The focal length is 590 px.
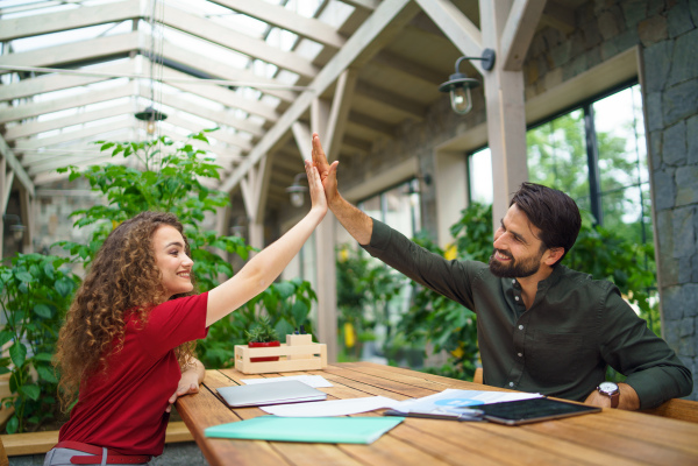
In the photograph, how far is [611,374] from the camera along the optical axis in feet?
8.02

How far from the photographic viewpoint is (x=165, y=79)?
5809 mm

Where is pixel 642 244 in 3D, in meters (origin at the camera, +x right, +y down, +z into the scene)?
(2.03, 0.08, 4.08)

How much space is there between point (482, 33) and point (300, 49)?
11.7 ft

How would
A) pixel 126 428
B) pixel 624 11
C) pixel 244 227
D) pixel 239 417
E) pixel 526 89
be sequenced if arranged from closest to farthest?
pixel 239 417, pixel 126 428, pixel 624 11, pixel 526 89, pixel 244 227

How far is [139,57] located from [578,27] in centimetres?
471

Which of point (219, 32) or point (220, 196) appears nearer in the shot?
point (220, 196)

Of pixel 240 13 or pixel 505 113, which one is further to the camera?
pixel 240 13

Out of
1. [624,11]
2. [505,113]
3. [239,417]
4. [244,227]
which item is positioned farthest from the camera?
[244,227]

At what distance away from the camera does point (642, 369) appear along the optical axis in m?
1.48

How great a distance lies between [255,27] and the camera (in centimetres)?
621

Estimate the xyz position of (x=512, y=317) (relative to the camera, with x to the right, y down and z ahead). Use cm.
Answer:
(47, 24, 171)

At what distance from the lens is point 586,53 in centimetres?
418

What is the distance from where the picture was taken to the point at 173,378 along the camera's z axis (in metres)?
1.45

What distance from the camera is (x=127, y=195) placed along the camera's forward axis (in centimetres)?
282

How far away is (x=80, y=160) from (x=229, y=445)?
9.82 m

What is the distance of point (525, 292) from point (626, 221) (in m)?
2.93

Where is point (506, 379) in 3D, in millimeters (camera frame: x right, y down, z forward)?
(447, 414, 1680)

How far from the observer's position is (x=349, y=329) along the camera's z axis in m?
8.48

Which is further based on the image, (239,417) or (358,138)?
(358,138)

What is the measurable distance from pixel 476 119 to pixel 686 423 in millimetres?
4785

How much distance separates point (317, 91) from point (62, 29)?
8.28 feet

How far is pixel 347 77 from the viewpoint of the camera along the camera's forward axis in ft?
16.6
